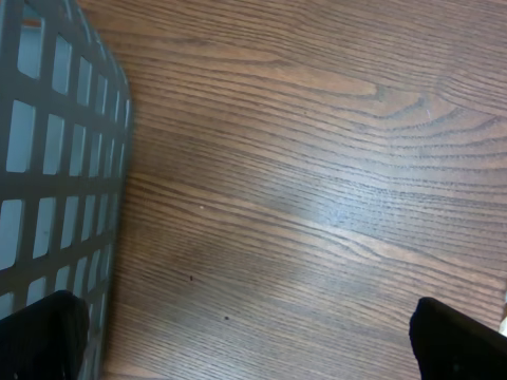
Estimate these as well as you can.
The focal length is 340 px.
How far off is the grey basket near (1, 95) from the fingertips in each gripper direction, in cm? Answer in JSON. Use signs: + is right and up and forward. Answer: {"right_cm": -8.4, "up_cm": 5.0, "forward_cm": 5.0}
